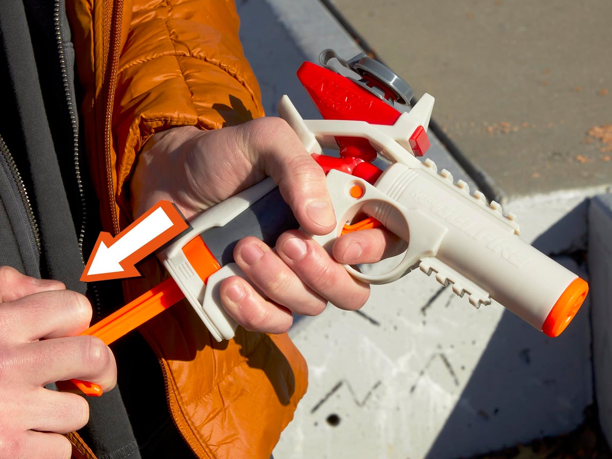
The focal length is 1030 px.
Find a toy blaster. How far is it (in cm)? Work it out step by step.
Pixel: (360, 204)
Opposite edges: (92, 257), (584, 282)
Apparent size = √((584 - 92)² + (282 - 257)²) = 493 px
True size ≈ 22.3 cm
Distance = focal length × true size / apparent size = 1030 × 22.3 / 493 = 46.6 cm
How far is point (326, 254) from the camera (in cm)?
46.9
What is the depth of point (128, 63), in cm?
54.2
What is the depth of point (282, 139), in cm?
46.9
